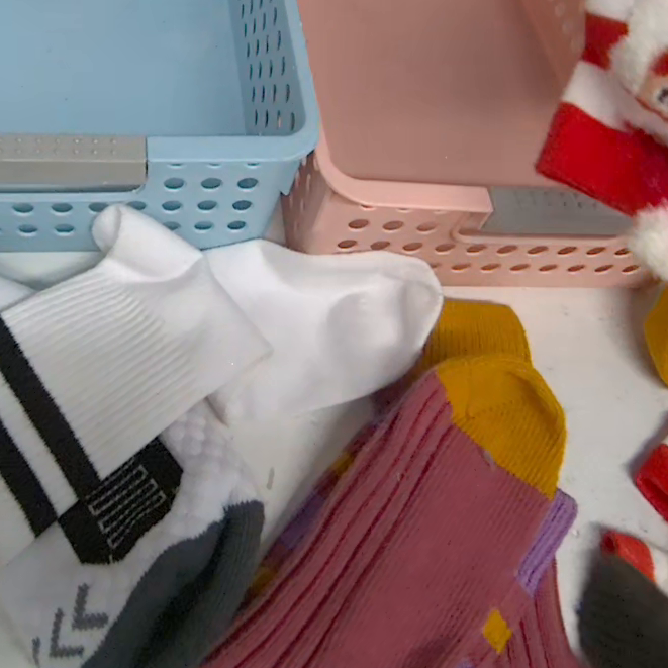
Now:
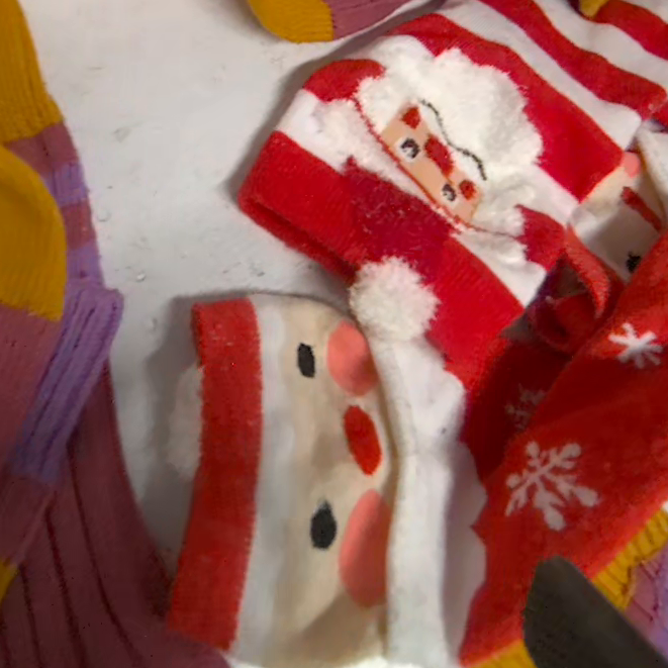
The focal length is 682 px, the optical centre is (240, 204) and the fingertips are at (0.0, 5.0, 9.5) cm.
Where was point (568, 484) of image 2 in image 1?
out of view
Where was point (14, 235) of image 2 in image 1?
[538, 446]
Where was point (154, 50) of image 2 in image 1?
[584, 368]
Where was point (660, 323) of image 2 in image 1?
out of view
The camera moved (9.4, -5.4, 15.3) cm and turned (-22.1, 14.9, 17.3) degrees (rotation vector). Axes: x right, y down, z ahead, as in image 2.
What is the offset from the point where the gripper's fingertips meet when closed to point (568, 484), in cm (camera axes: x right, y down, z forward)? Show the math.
In image 1: out of view, so can't triangulate
Estimated depth ~ 14.7 cm
Right of the camera ~ 7.1 cm
Down from the camera ~ 5.7 cm
From the fingertips = (right, down, depth) - fingertips = (7.1, 5.7, 14.7) - (0.0, 5.0, 9.5) = (7.1, 0.7, 5.2) cm
Would the fingertips close on that exact spot? no
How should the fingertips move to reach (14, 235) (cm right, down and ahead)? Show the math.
In image 1: (538, 446)
Lens distortion: small
Without the rotation = (538, 446) rotated by (22.1, -14.9, -17.3) degrees = (352, 106)
Parallax in x = 352 - 14 = 338 px
Pixels from centre = 352 - 240 = 112 px
Depth = (focal length * move right - pixels from centre * move ahead) / parallax = (682 * 9.4 - 112 * 15.3) / 338 = (6410.8 - 1713.6) / 338 = 4697.2 / 338 = 13.9 cm
Right of the camera = (x - centre x) * depth / focal length = (14 - 240) * 13.9 / 682 = -4.6 cm
Down from the camera = (y - centre y) * depth / focal length = (235 - 204) * 13.9 / 682 = 0.6 cm
From the fingertips = (right, down, depth) - fingertips = (-4.6, 0.6, 13.9) - (0.0, 5.0, 9.5) = (-4.6, -4.4, 4.4) cm
Would the fingertips close on that exact spot? no
